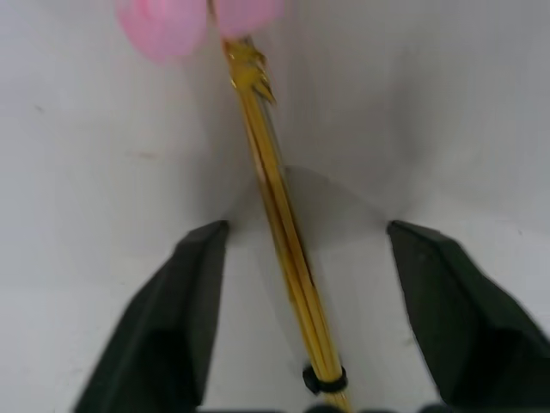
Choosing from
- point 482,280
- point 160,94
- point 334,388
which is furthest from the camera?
point 334,388

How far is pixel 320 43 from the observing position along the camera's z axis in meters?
0.088

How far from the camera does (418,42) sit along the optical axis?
0.090 metres

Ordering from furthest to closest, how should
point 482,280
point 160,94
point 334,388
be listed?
point 334,388 → point 160,94 → point 482,280

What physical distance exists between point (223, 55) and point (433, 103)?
0.060 meters

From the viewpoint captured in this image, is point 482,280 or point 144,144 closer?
point 482,280

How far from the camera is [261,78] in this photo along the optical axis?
8.9 centimetres

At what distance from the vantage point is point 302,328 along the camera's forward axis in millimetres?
109

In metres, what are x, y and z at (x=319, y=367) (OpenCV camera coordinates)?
(0.015, 0.053, 0.113)

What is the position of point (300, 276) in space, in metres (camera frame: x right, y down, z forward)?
(0.008, 0.021, 0.104)

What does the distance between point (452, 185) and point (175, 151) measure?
0.084 m

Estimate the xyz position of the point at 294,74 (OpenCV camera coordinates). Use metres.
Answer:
(0.005, -0.036, 0.090)

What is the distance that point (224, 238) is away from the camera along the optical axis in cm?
9.9

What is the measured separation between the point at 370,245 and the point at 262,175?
0.139ft

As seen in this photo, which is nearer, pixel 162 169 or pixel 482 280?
pixel 482 280

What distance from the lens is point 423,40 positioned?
0.090 metres

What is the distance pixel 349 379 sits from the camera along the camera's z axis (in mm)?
124

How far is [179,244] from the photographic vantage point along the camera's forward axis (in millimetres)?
81

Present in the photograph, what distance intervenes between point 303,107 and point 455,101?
0.043 meters

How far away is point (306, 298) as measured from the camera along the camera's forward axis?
106mm

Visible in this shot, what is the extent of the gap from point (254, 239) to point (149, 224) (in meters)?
0.033

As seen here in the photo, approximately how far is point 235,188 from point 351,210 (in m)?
0.036

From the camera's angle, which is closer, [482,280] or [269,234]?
[482,280]
